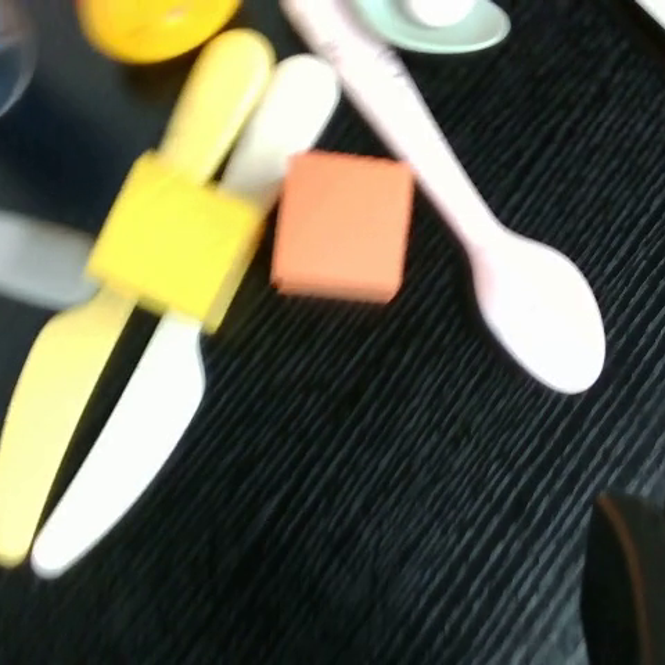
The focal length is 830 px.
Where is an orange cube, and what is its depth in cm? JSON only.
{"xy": [342, 226], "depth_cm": 24.9}
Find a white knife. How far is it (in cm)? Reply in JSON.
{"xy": [158, 373], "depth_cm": 27.5}
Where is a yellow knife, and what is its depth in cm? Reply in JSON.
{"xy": [97, 334], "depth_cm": 28.0}
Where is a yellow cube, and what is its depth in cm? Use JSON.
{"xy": [176, 238], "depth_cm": 24.9}
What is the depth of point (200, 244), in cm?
24.9
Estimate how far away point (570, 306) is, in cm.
27.0
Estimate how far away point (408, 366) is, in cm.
27.1
